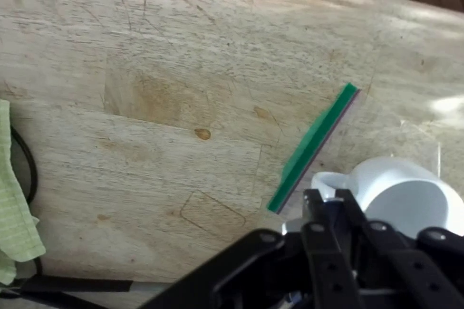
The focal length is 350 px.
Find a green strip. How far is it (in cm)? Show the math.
Position in the image: (310, 145)
Endpoints: (268, 208), (350, 83)
Size in pixels = sqrt((350 - 268)**2 + (208 - 83)**2) = 149 px
Physical size ~ 16.5 cm
Distance = focal length * physical size / size in pixels = 350 * 16.5 / 149 = 38.8 cm
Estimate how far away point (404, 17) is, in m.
0.344
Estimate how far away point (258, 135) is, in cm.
38.0
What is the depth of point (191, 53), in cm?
35.2
